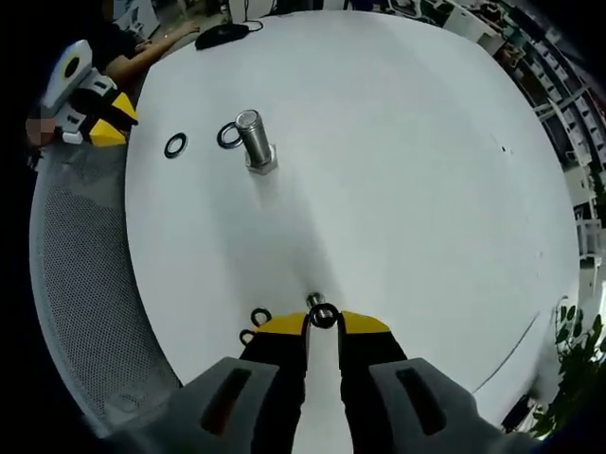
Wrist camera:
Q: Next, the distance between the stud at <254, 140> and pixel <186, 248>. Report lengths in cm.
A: 12 centimetres
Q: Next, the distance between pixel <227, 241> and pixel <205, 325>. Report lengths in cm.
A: 9 centimetres
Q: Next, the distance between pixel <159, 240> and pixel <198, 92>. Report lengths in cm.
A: 21 centimetres
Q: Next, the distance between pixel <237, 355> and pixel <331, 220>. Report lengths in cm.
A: 16 centimetres
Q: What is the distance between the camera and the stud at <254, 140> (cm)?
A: 14 centimetres
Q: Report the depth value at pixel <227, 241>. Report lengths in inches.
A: 7 inches
